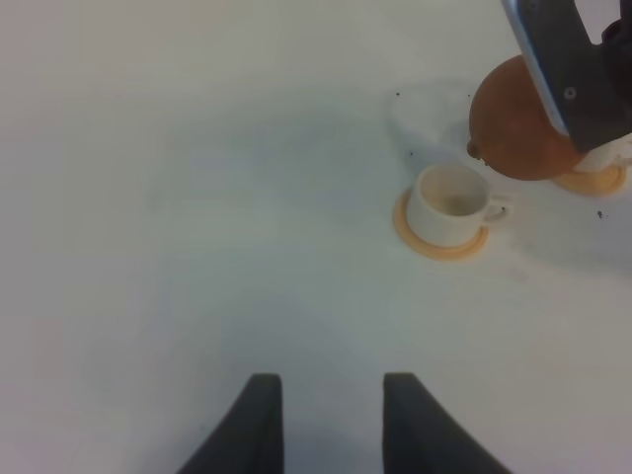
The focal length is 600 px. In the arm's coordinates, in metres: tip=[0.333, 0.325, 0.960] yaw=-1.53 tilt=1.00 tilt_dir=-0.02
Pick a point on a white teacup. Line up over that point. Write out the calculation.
White teacup: at (452, 201)
Going straight down, the gripper lands: below the picture
Error right in the picture ≈ 0.124 m
Error up in the picture ≈ 0.239 m
Picture right, in the arm's axes = (cos(yaw), sin(yaw)) = (cos(-1.53), sin(-1.53)) = (0.041, -0.999)
Picture up, in the arm's axes = (-sin(yaw), cos(yaw)) = (0.999, 0.041)
Move = error right × picture right + error up × picture up = 0.124 × (0.041, -0.999) + 0.239 × (0.999, 0.041) = (0.244, -0.114) m
Goal = tip + move = (0.333, 0.325) + (0.244, -0.114) = (0.577, 0.211) m
Length of the move = √(0.244² + (-0.114)²) = 0.269 m
Lined up already (within 0.02 m)? 0.269 ≥ 0.02, so no
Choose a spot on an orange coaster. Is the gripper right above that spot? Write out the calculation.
Orange coaster: at (444, 254)
Going straight down, the gripper lands: below the picture
Error right in the picture ≈ 0.116 m
Error up in the picture ≈ 0.201 m
Picture right, in the arm's axes = (cos(yaw), sin(yaw)) = (cos(-1.53), sin(-1.53)) = (0.041, -0.999)
Picture up, in the arm's axes = (-sin(yaw), cos(yaw)) = (0.999, 0.041)
Move = error right × picture right + error up × picture up = 0.116 × (0.041, -0.999) + 0.201 × (0.999, 0.041) = (0.206, -0.108) m
Goal = tip + move = (0.333, 0.325) + (0.206, -0.108) = (0.539, 0.217) m
Length of the move = √(0.206² + (-0.108)²) = 0.233 m
Lined up (within 0.02 m)? 0.233 ≥ 0.02, so no
